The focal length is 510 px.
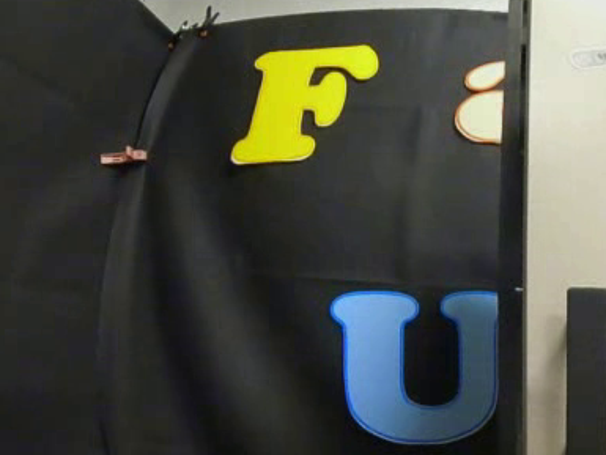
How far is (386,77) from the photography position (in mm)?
1024

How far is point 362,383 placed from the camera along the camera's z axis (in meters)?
0.851

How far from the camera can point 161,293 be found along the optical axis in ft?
3.312

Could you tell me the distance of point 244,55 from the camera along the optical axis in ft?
3.732

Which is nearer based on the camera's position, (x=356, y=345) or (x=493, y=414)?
(x=493, y=414)

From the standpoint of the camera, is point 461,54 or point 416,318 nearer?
point 416,318

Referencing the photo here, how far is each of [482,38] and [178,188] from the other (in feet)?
2.397

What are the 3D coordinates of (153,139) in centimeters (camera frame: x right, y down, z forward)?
(-35.7, -22.9, 110.8)

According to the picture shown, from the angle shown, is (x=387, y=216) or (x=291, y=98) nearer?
(x=387, y=216)

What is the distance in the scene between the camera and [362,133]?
99.5 cm

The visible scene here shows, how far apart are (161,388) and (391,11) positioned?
1018mm

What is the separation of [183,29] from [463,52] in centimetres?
71.9

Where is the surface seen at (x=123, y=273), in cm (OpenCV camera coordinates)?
(-38.2, 8.2, 100.7)

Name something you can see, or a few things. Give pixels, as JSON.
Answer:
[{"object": "handle", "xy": [586, 383]}]

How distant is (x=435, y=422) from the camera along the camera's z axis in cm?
78.9

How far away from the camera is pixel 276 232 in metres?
0.982

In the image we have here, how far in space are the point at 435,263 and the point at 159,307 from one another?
562 mm

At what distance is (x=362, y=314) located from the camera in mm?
883
